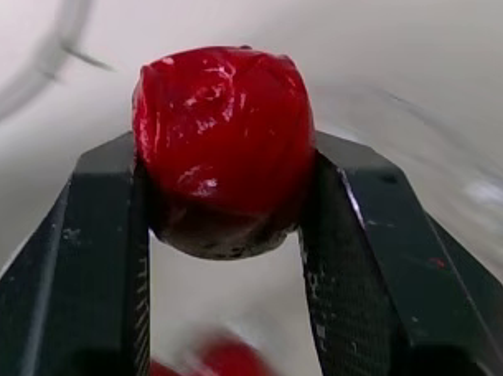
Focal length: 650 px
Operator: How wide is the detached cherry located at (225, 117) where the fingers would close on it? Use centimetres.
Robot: 2.2
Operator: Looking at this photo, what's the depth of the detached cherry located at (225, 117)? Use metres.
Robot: 0.080
